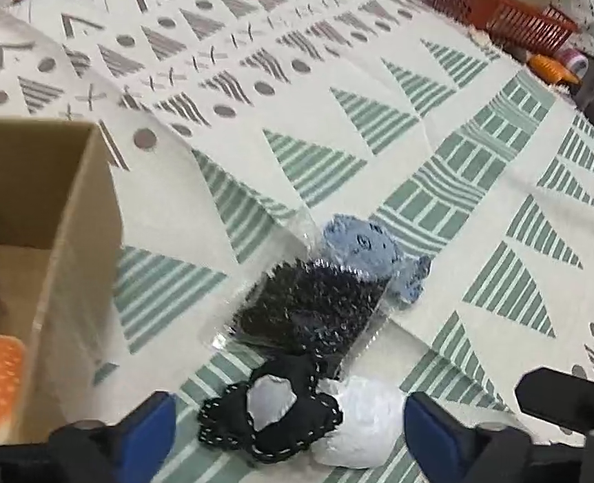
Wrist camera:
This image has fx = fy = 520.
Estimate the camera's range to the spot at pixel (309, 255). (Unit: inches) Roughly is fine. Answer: The depth is 11 in.
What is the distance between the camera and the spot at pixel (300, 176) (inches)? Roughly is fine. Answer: It's 14 in away.
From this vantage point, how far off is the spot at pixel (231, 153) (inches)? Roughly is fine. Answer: It's roughly 14 in from the lens.
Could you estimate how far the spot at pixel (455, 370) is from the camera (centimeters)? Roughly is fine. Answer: Approximately 27 cm.
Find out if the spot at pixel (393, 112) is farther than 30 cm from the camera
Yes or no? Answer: Yes
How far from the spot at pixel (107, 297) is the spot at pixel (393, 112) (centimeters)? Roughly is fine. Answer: My estimate is 28 cm.
